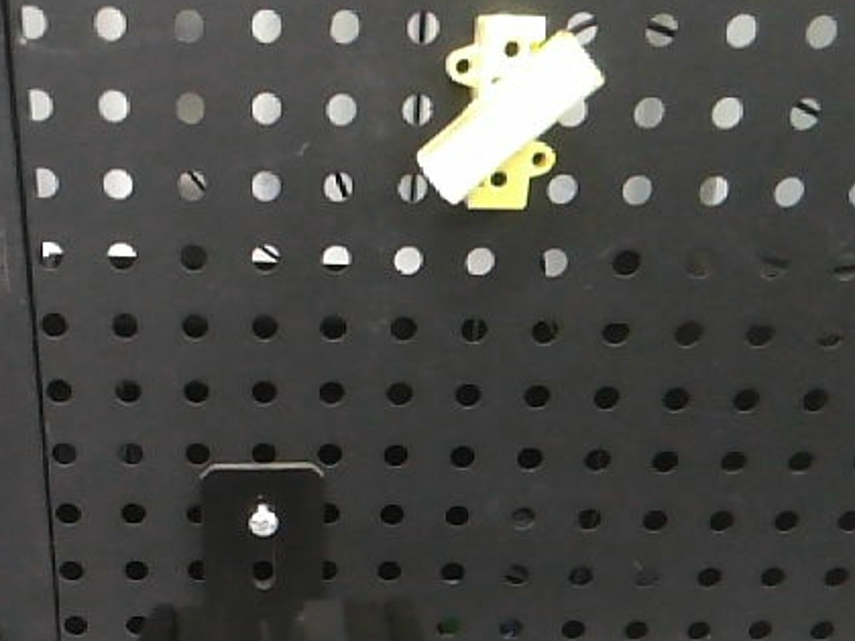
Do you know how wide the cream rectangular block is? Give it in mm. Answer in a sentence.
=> I'd estimate 14 millimetres.
